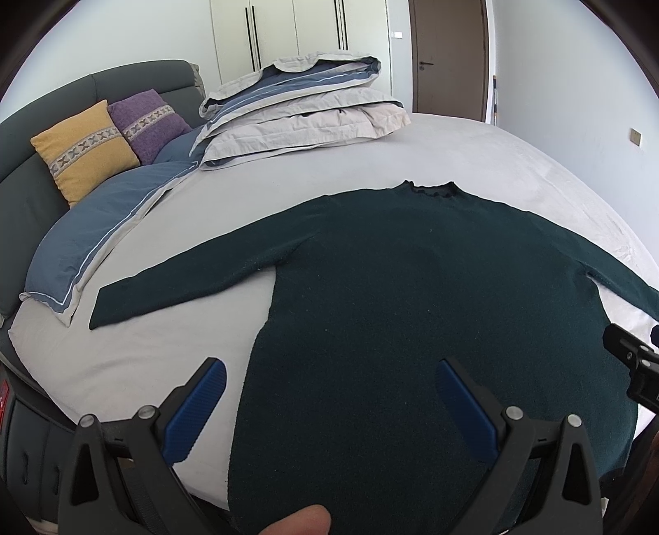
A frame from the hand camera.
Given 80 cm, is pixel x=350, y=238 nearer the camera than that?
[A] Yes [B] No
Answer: A
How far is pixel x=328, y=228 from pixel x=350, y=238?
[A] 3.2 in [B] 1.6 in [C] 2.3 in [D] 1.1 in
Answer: B
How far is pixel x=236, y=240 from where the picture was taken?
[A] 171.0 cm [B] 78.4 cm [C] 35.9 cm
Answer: C
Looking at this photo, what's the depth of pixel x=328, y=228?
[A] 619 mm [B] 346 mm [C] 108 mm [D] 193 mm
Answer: B
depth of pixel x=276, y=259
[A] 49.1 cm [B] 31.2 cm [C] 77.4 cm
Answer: B
